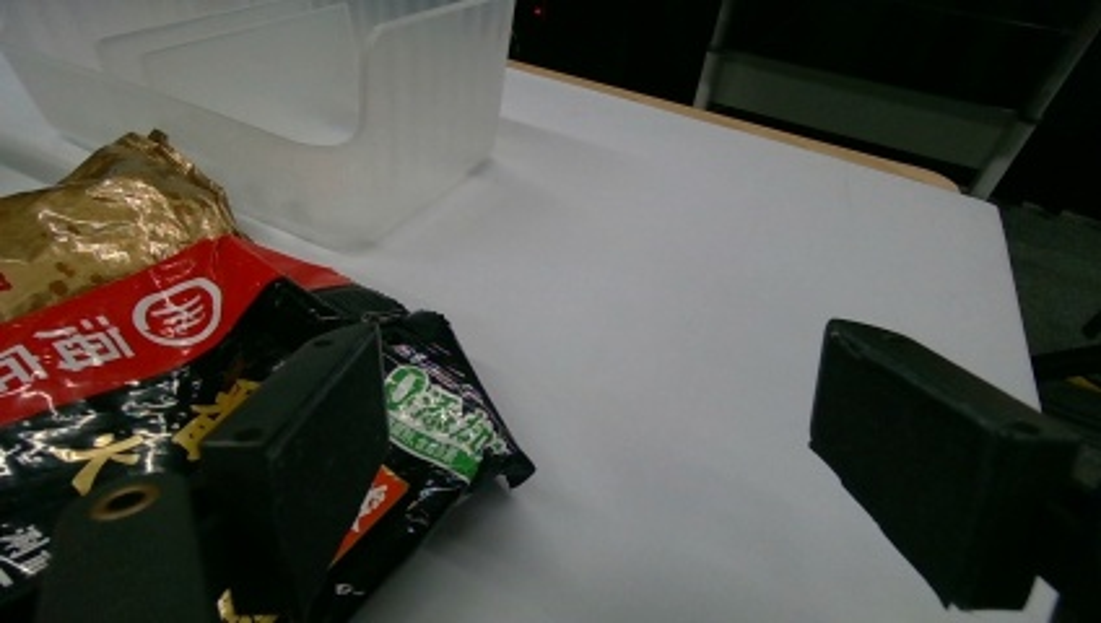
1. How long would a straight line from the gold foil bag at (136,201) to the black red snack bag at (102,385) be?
9 cm.
